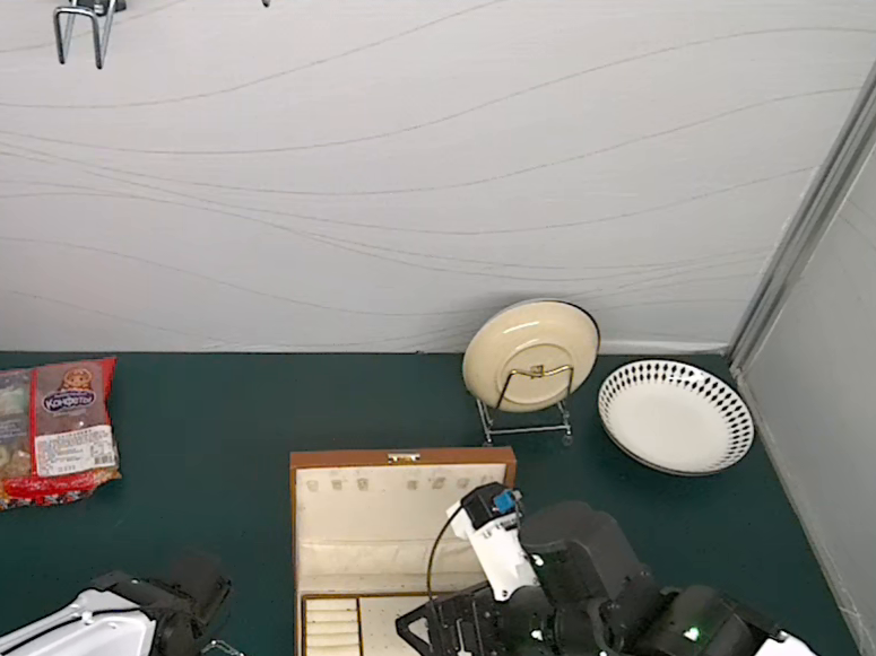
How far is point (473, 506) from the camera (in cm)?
68.1
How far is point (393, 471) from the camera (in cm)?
84.8
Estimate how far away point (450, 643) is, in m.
0.671
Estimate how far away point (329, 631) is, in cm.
89.0
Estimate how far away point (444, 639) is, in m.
0.663
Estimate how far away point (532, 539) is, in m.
0.601
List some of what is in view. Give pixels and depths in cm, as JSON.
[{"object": "red candy bag", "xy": [37, 434], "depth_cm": 108.1}, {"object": "cream plate on stand", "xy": [527, 356], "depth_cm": 103.0}, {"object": "wire plate stand", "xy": [562, 429], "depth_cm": 112.1}]
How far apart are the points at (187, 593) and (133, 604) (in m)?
0.100
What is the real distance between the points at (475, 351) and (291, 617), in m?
0.414
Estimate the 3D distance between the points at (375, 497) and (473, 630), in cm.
23.9
